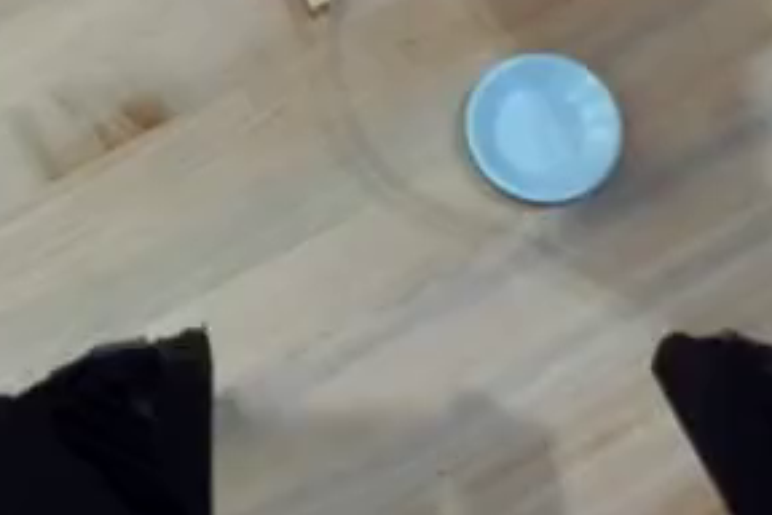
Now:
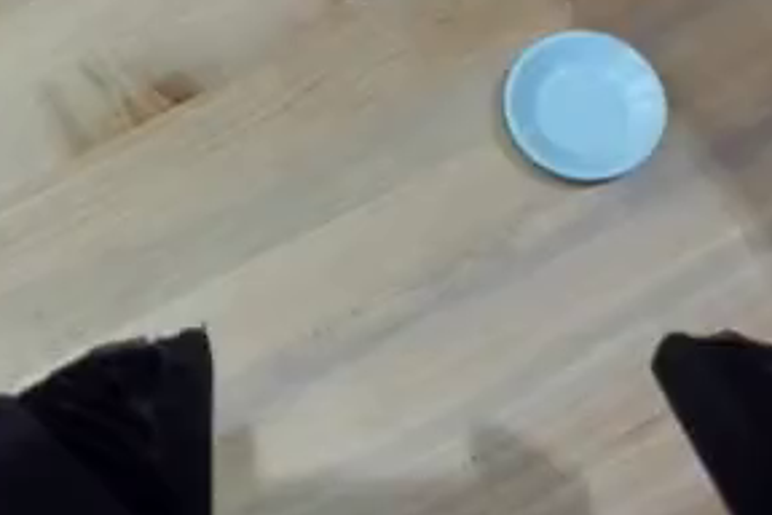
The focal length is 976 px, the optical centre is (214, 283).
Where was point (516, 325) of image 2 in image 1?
[478, 343]
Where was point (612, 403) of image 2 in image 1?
[573, 417]
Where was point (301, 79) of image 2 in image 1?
[269, 102]
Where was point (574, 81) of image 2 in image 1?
[533, 103]
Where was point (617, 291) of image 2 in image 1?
[575, 307]
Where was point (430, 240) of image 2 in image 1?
[396, 261]
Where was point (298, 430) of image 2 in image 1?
[273, 449]
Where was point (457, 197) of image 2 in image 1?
[422, 218]
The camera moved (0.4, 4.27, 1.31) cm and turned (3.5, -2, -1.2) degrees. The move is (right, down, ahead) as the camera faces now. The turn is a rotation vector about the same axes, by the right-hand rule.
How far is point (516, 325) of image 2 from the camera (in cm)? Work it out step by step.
Match in image 1: (478, 343)
Lens distortion: small
Corrected for the turn = (478, 343) rotated by (-3.5, 2, 1.2) degrees = (515, 410)
Shift in y = 410 − 325 = 85 px
Pixels from centre = 410 − 283 = 127 px
Depth = (focal length × move down − pixels from centre × move ahead) / shift = (976 × 4.27 − 127 × 1.31) / 85 = (4167.52 − 166.37) / 85 = 4001.15 / 85 = 47.1 cm
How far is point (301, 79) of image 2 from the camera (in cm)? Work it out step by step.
Match in image 1: (269, 102)
Lens distortion: small
Corrected for the turn = (269, 102) rotated by (-3.5, 2, 1.2) degrees = (306, 164)
Shift in y = 164 − 79 = 85 px
Pixels from centre = 164 − 283 = -119 px
Depth = (focal length × move down − pixels from centre × move ahead) / shift = (976 × 4.27 − (-119) × 1.31) / 85 = (4167.52 − (-155.89)) / 85 = 4323.41 / 85 = 50.9 cm
